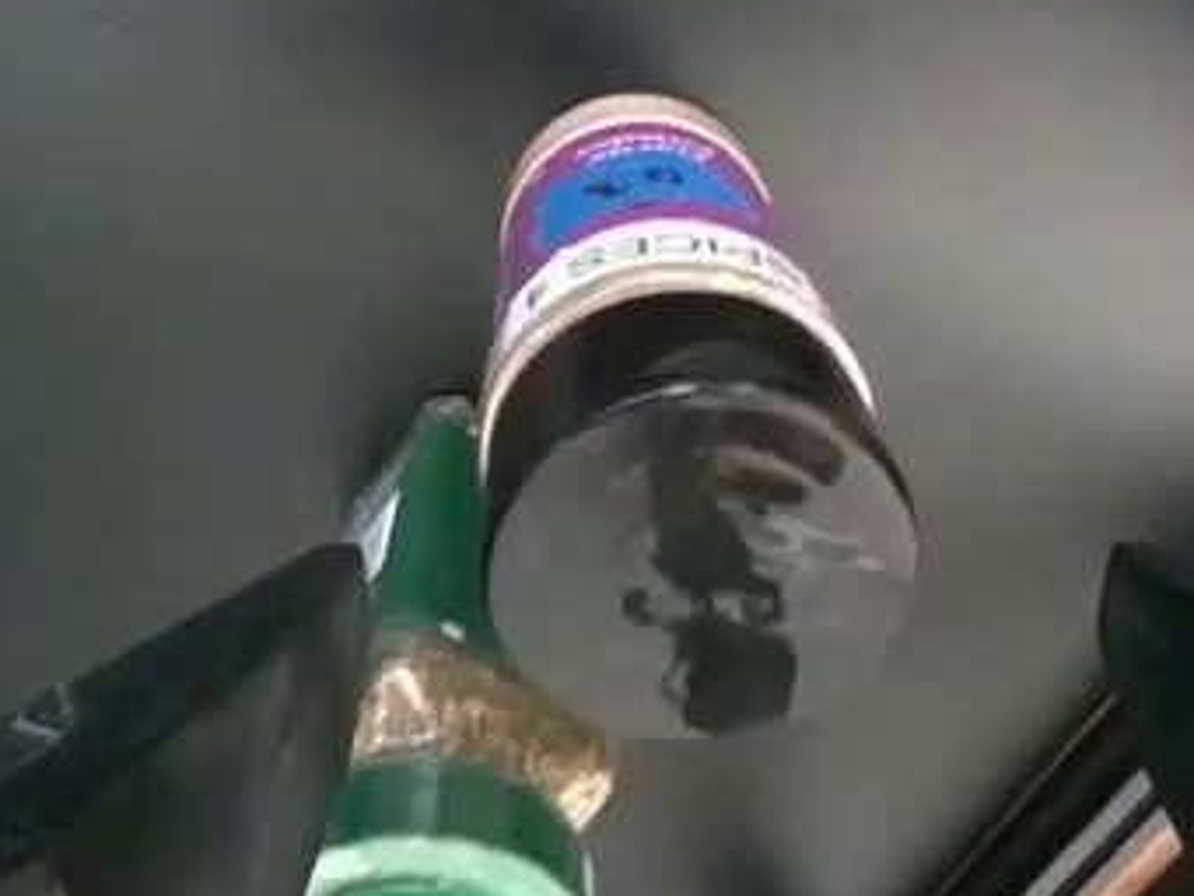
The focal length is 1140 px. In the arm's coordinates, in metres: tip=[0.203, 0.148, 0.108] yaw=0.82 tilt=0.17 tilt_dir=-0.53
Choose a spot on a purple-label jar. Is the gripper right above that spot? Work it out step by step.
Purple-label jar: at (681, 453)
Going straight down, the gripper lands at: (763, 582)
Error right in the picture ≈ -0.009 m
Error up in the picture ≈ 0.014 m
Picture right, in the arm's axes = (cos(yaw), sin(yaw)) = (cos(0.82), sin(0.82)) = (0.682, 0.731)
Picture up, in the arm's axes = (-sin(yaw), cos(yaw)) = (-0.731, 0.682)
Move = error right × picture right + error up × picture up = -0.009 × (0.682, 0.731) + 0.014 × (-0.731, 0.682) = (-0.016, 0.003) m
Goal = tip + move = (0.203, 0.148) + (-0.016, 0.003) = (0.187, 0.151) m
Distance to move = √((-0.016)² + 0.003²) = 0.016 m
Lined up (within 0.02 m)? 0.016 < 0.02, so yes
